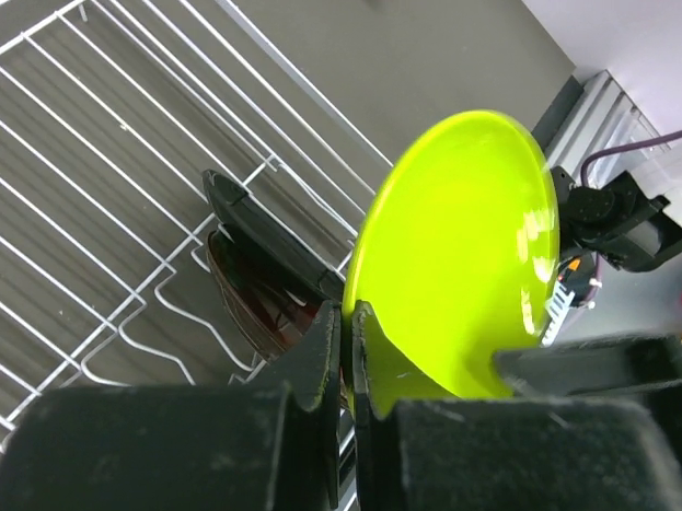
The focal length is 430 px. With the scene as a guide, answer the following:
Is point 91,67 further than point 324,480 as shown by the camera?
Yes

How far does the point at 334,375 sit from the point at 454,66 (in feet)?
1.697

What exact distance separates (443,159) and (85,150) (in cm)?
30.4

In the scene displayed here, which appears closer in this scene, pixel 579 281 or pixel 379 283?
pixel 379 283

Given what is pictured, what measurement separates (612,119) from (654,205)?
0.320m

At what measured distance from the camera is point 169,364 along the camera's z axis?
33.8 cm

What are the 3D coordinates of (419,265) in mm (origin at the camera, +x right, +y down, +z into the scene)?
(33, 4, 178)

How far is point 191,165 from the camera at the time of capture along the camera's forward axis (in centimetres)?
37.2

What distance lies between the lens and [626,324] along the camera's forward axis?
1.804 ft

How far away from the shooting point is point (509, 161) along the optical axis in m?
0.191

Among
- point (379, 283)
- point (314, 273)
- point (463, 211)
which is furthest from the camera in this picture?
point (314, 273)

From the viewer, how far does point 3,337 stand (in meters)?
0.300

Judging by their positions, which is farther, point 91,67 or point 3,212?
point 91,67

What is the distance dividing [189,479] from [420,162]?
14.2 centimetres

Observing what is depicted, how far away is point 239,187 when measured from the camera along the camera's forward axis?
0.289m

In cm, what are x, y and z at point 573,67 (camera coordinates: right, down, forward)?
(33.4, -27.1, 60.7)

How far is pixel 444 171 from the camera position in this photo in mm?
170

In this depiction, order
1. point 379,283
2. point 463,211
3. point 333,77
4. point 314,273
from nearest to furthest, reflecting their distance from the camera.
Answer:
point 379,283 < point 463,211 < point 314,273 < point 333,77

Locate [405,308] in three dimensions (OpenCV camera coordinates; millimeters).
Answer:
(26, 21, 175)

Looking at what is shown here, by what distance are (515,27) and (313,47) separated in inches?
12.10

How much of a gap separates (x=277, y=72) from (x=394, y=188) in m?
0.331

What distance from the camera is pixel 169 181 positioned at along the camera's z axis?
362mm

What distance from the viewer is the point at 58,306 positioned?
315 mm
